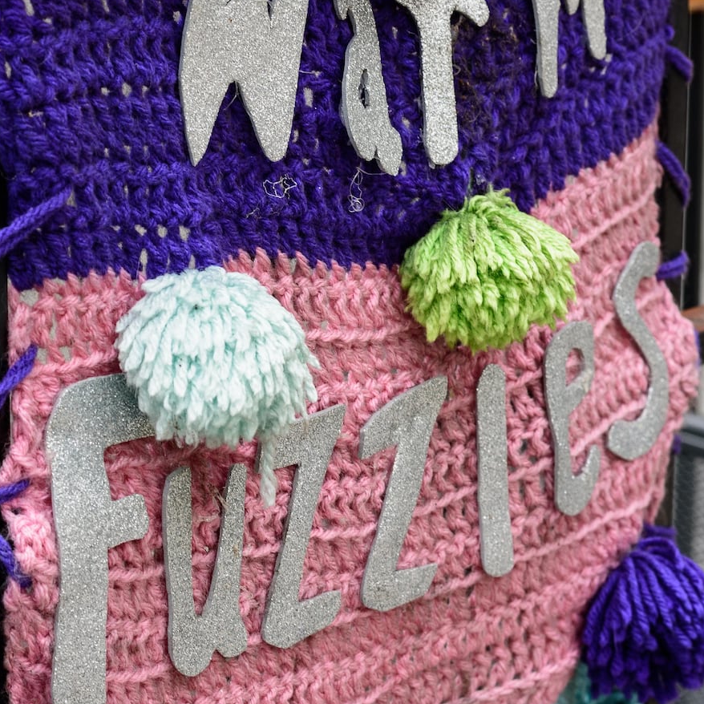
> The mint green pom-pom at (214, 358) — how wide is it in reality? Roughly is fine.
Roughly 0.07 metres
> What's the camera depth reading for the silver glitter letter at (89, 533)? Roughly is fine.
Roughly 1.11 metres
